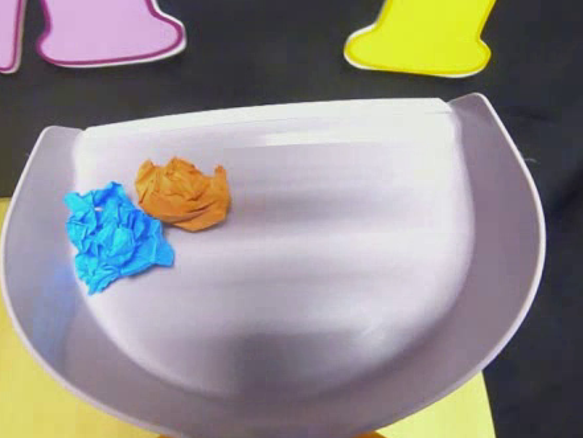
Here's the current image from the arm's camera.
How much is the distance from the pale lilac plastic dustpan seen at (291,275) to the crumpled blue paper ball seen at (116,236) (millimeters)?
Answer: 75 millimeters
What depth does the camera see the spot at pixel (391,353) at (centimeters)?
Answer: 14.1 centimeters
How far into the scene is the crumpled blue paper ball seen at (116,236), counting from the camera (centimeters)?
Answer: 16.6 centimeters
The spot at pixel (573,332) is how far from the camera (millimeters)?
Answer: 583 millimeters
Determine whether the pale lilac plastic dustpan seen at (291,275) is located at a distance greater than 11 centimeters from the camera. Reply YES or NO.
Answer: YES
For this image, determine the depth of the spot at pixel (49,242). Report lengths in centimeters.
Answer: 15.8 centimeters
